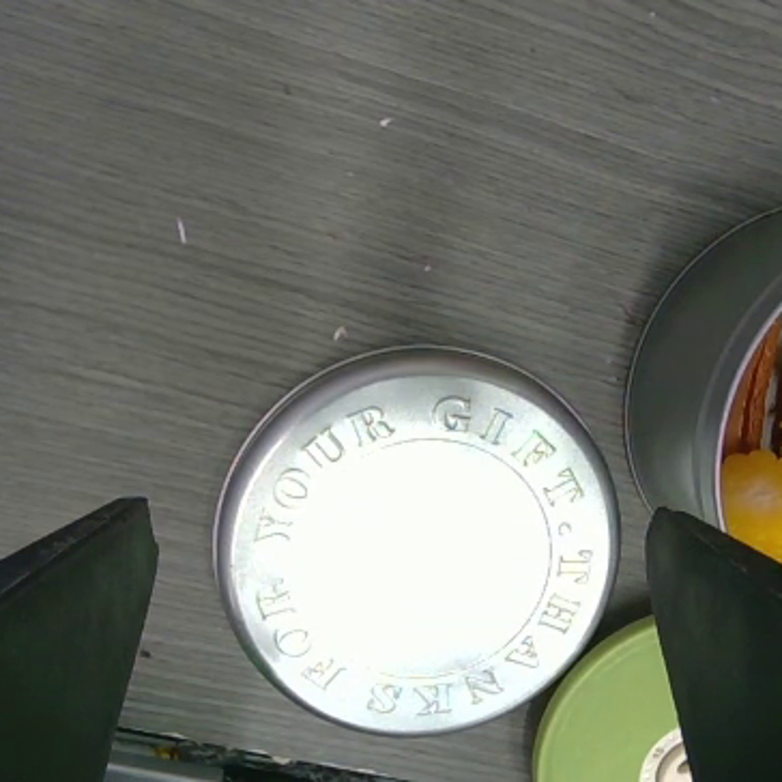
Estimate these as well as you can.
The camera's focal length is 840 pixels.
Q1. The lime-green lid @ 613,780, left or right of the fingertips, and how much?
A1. right by 3.0 inches

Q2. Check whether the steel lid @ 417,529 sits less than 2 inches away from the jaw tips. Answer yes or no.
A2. no

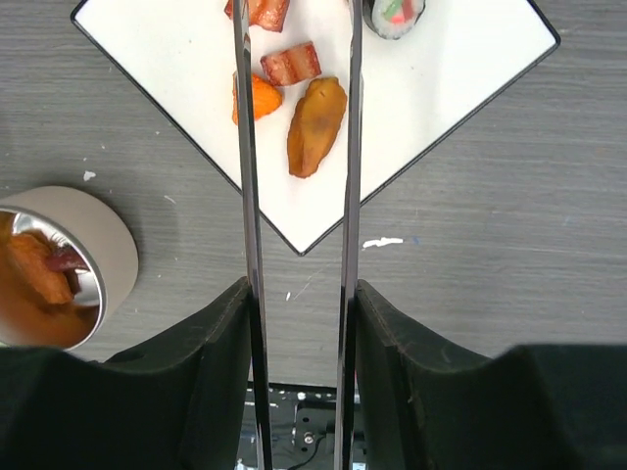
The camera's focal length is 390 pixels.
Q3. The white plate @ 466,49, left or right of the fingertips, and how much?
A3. right by 4.0 inches

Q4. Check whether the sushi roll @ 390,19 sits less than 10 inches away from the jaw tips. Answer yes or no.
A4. yes

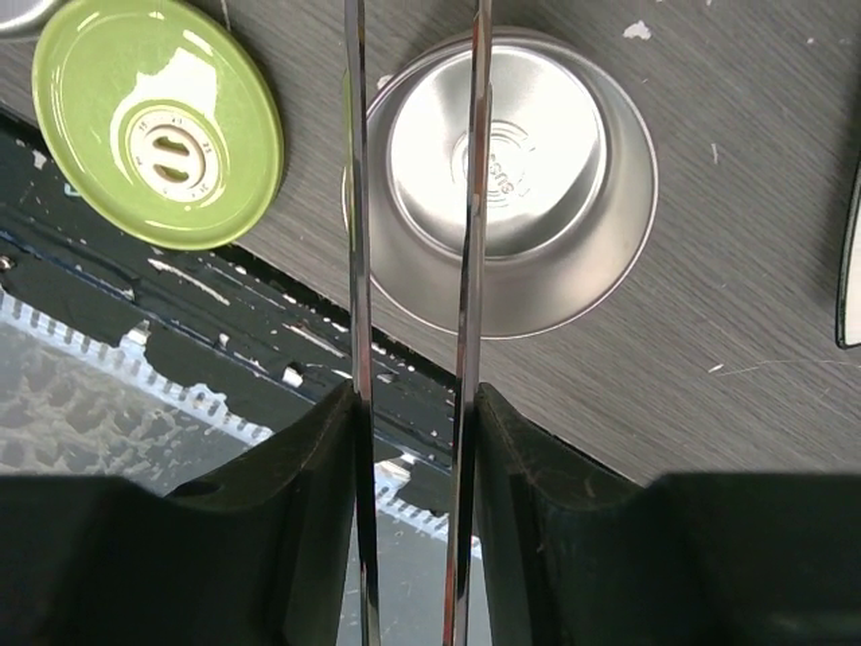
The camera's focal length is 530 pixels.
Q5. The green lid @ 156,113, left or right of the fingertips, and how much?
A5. left by 4.7 inches

